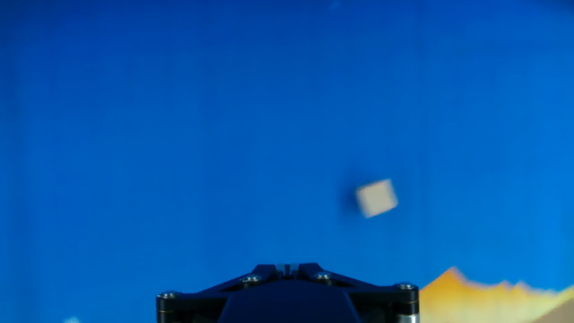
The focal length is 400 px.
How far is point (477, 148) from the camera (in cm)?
46.1
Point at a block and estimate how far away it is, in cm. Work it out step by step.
Pixel: (375, 194)
Opposite edges: (358, 204), (393, 192)
Apparent size = √((393 - 358)² + (204 - 192)²) = 37 px
True size ≈ 3.9 cm
Distance from the camera = focal length · true size / apparent size = 400 · 3.9 / 37 = 42.2 cm
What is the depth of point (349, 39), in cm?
45.3
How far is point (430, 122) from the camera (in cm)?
45.9
